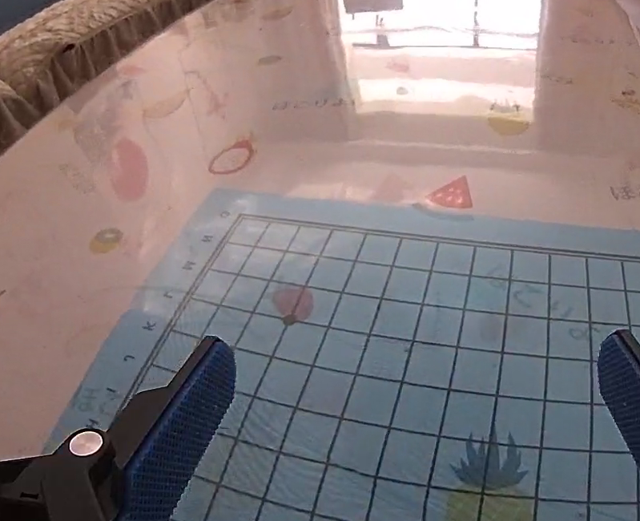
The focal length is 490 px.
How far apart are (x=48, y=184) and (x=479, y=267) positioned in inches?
14.01

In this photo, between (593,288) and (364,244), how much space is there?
0.123m

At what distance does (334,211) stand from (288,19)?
1.413 feet

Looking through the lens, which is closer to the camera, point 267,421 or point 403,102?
point 267,421

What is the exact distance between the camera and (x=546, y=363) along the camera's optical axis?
0.633ft

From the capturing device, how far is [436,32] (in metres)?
0.496

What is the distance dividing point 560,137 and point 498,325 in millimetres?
179

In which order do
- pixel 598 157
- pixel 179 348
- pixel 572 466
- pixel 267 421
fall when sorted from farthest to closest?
1. pixel 598 157
2. pixel 179 348
3. pixel 267 421
4. pixel 572 466

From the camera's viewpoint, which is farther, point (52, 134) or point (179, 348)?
point (52, 134)

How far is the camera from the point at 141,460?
0.073 meters

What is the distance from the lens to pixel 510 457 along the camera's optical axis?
0.168 meters

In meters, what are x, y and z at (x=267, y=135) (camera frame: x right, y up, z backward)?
(-0.043, 0.095, -0.372)

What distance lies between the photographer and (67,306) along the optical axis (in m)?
0.270

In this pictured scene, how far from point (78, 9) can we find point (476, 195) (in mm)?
1329

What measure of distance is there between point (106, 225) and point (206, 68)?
0.871 feet

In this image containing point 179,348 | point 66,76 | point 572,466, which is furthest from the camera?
point 66,76

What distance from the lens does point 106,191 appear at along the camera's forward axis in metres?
0.355

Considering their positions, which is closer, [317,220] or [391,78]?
[317,220]

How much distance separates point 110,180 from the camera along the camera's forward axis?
0.363 metres

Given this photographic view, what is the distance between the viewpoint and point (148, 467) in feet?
0.243

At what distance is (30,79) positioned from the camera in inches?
37.77

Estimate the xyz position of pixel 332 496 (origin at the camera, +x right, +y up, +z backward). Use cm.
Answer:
(0.1, -8.9, -17.2)

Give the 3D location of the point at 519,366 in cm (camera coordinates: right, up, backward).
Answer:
(8.4, -4.7, -19.5)
